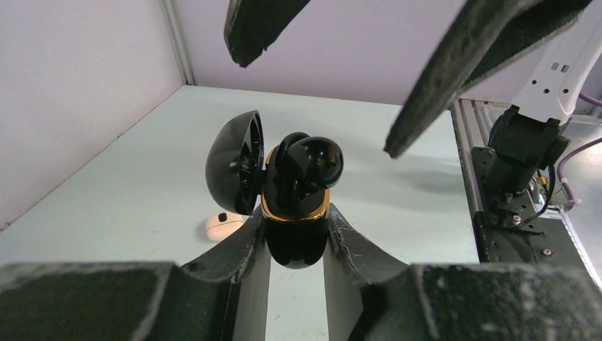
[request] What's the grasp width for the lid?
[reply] 2.0 centimetres
